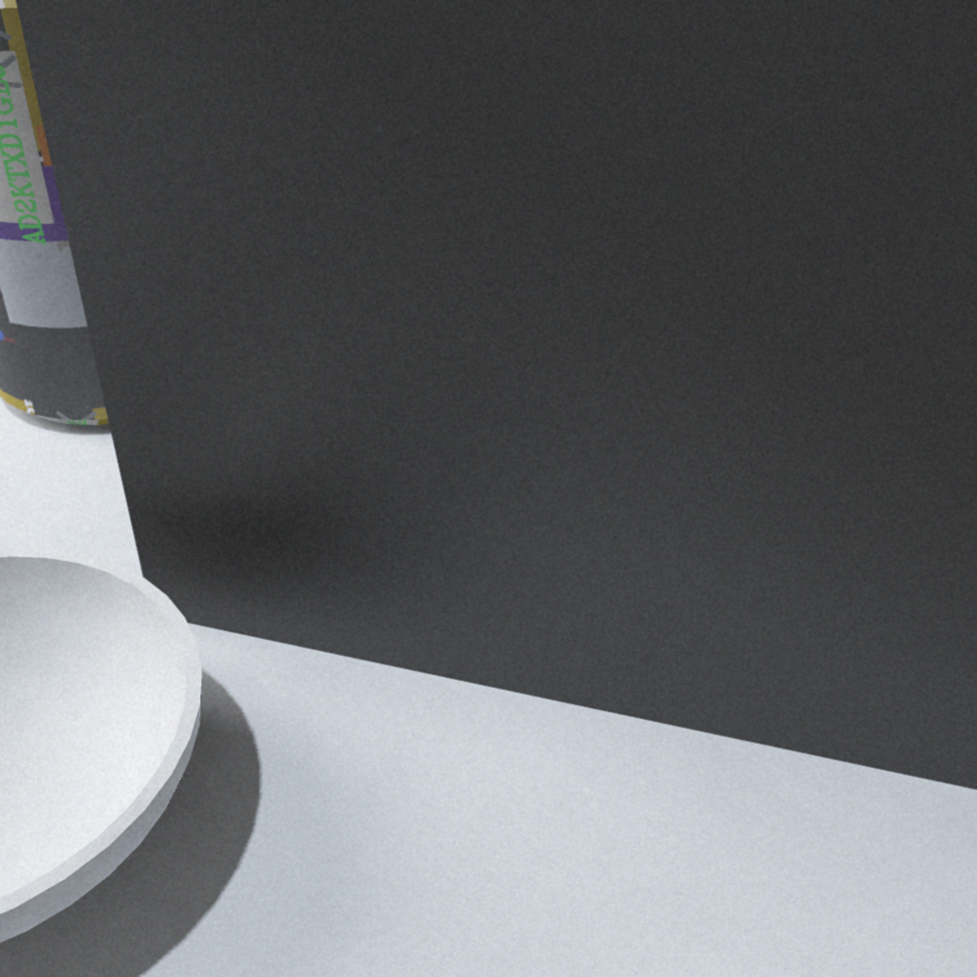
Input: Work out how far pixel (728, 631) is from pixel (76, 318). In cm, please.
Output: 20.8cm
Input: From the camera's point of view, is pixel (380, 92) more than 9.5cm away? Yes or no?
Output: yes
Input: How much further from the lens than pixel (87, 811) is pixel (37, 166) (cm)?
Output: Roughly 5.9cm farther from the camera.
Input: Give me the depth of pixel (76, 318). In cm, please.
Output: That's 30.4cm.
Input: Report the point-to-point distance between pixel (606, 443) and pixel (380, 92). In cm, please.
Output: It comes to 7.7cm.
